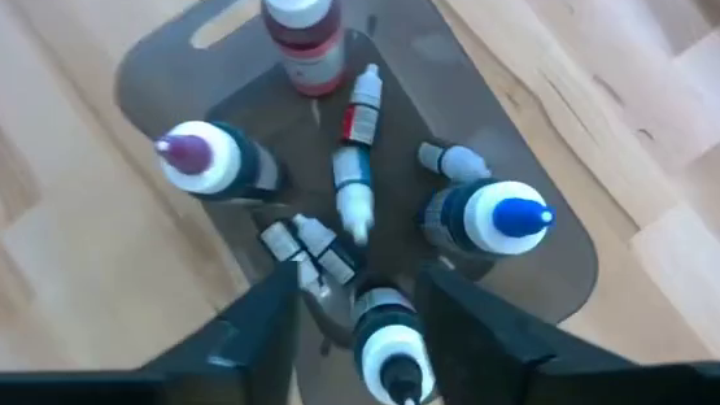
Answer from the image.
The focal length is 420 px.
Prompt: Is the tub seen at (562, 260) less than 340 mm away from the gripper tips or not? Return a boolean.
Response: true

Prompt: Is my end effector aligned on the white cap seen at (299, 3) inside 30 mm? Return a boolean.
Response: false

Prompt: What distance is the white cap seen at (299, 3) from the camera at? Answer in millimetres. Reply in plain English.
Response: Estimated at 161 mm.

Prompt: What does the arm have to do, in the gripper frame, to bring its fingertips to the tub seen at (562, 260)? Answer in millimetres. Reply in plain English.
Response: Go 129 mm right, 59 mm down and 128 mm forward.

